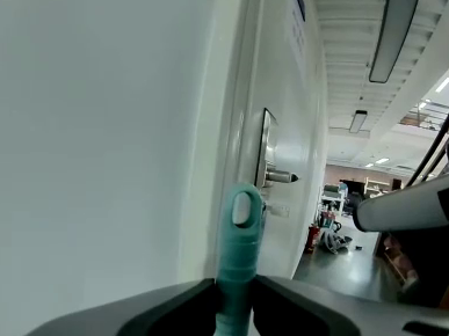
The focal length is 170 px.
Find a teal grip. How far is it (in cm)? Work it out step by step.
Location: (240, 239)
Edges: (220, 263), (257, 266)
Apparent span = √((257 - 220)² + (266 - 263)²) = 37 px
Real span ≈ 2.2 cm
Depth = focal length · real span / apparent span = 170 · 2.2 / 37 = 10.1 cm
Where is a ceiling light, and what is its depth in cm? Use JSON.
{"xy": [359, 117], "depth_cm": 249.6}
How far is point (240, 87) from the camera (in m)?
0.196
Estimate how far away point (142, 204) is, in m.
0.135
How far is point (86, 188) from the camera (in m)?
0.094
